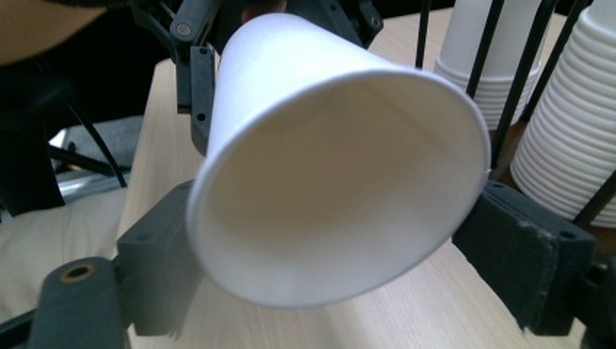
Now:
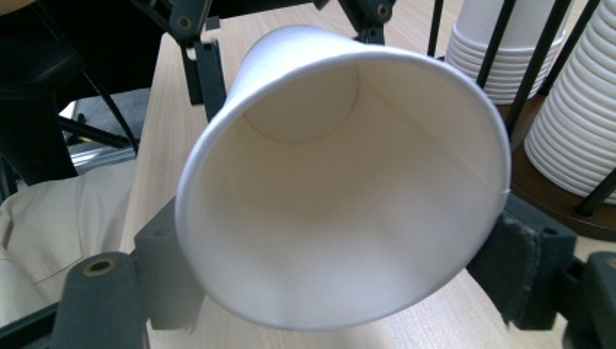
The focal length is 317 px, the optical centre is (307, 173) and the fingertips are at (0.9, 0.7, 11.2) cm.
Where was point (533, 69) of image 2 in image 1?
[514, 96]
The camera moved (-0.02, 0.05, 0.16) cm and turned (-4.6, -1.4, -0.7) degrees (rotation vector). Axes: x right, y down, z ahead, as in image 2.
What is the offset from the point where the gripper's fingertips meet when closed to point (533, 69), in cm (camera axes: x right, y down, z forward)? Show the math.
Match in image 1: (514, 96)
Lens distortion: small
Corrected for the turn = (514, 96) rotated by (4.6, 1.4, 0.7) degrees = (531, 70)
Parallax in x = 531 − 533 = -2 px, too small to triangulate
Estimated depth ≈ 17.7 cm
Right of the camera ≈ 12.8 cm
Down from the camera ≈ -5.9 cm
From the fingertips = (right, down, depth) − fingertips = (12.8, -5.9, 17.7) − (0.9, 0.7, 11.2) = (11.9, -6.6, 6.5) cm
If I closed now, would that point be between the fingertips? no
